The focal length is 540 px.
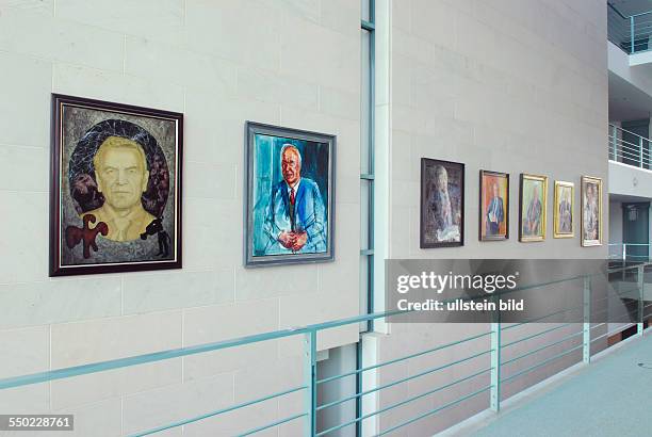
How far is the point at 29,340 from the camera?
304 cm

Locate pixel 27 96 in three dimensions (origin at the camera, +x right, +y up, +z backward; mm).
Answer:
(-1678, 685, -3018)

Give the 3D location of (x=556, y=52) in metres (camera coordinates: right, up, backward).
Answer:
(3.51, 2.52, -8.16)

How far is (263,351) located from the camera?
4297mm

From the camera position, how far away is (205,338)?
386cm

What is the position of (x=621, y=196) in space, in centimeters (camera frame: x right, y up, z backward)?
(743, 55, -1350)

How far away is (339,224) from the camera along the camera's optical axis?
4895mm

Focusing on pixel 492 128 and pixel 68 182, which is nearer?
pixel 68 182

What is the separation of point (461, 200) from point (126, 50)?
409 centimetres

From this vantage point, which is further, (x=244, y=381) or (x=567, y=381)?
(x=567, y=381)

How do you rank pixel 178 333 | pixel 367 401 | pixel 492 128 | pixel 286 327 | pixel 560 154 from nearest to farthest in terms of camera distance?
1. pixel 178 333
2. pixel 286 327
3. pixel 367 401
4. pixel 492 128
5. pixel 560 154

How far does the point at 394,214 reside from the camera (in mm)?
5387

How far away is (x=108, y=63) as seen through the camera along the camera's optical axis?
334 centimetres

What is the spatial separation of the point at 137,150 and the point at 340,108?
2.02 metres

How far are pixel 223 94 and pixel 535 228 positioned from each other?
5322 millimetres

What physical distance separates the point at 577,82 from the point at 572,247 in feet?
8.88

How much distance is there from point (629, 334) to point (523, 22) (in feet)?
40.4

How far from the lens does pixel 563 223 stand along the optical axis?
27.3 feet

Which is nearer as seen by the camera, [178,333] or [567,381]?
[178,333]

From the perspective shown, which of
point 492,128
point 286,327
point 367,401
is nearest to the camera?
point 286,327

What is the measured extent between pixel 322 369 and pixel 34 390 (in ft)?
8.78

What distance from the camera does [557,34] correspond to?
27.0 ft

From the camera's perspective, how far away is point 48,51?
10.2 ft
